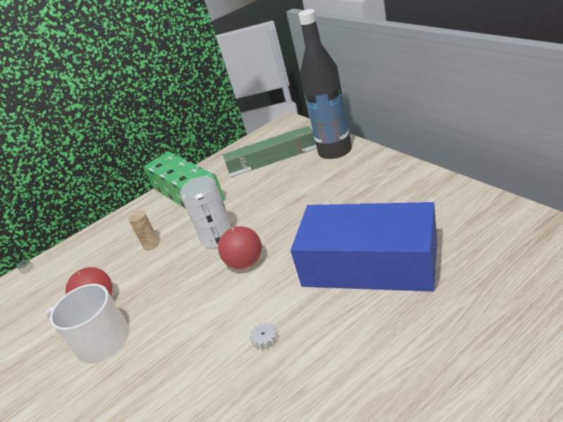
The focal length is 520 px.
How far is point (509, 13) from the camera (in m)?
3.913
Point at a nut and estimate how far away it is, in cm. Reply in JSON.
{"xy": [24, 266], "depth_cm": 104.3}
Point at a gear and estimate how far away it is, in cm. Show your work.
Pixel: (264, 336)
Opposite edges: (252, 342), (276, 330)
Apparent size = √((276 - 252)² + (342 - 330)²) = 27 px
True size ≈ 3.9 cm
Depth = focal length · true size / apparent size = 520 · 3.9 / 27 = 75.1 cm
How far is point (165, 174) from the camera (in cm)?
110.1
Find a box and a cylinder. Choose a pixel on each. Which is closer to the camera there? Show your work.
Box: pixel (367, 246), depth ≈ 74.9 cm
Cylinder: pixel (143, 230), depth ≈ 98.0 cm
Depths: 74.9 < 98.0
Closer to the camera: box
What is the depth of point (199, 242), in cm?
99.1
